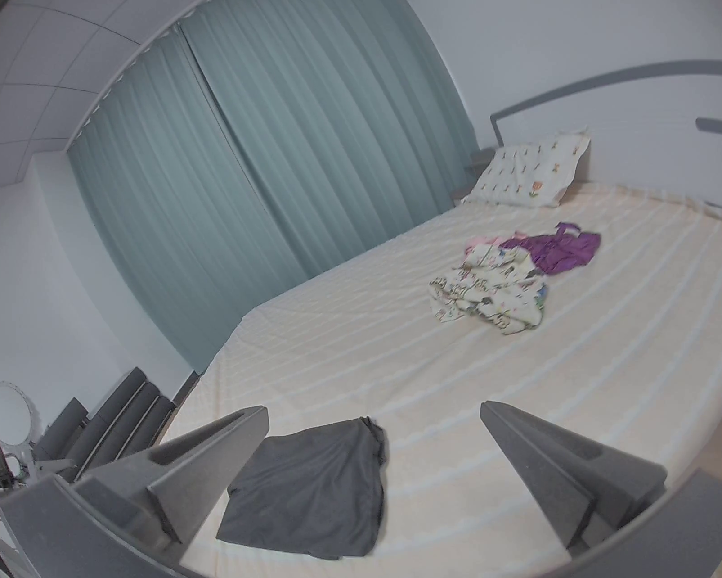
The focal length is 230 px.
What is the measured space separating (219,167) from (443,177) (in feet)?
5.511

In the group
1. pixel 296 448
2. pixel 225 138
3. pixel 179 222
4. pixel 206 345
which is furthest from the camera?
pixel 206 345

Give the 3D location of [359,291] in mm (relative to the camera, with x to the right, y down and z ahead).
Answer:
(-7, 12, 942)

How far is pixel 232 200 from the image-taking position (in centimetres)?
155.0

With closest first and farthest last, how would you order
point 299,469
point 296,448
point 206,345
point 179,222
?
point 299,469, point 296,448, point 179,222, point 206,345

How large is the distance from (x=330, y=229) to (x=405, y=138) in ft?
2.772

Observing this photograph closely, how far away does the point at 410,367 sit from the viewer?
47.3 cm

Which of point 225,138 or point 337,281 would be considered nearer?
point 337,281

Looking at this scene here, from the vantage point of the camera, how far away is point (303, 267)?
178.2 cm

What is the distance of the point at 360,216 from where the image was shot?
165.6 cm

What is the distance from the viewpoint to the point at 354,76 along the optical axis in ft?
4.160

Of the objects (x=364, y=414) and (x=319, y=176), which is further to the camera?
(x=319, y=176)

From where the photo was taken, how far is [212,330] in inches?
77.34

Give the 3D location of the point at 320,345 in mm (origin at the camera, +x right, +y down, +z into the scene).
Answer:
(-128, 179, 720)

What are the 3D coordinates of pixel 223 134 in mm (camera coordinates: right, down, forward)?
(-998, -1109, 1356)

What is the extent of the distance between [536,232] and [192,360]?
2.912 meters

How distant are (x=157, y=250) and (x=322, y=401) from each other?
2123 mm

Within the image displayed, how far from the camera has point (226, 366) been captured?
927 mm

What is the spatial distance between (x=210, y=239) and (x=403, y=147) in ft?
5.302

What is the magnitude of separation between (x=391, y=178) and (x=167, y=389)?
270.4cm

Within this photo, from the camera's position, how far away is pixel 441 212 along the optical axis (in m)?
1.710

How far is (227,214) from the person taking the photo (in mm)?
1588

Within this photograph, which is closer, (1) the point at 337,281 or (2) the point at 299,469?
(2) the point at 299,469
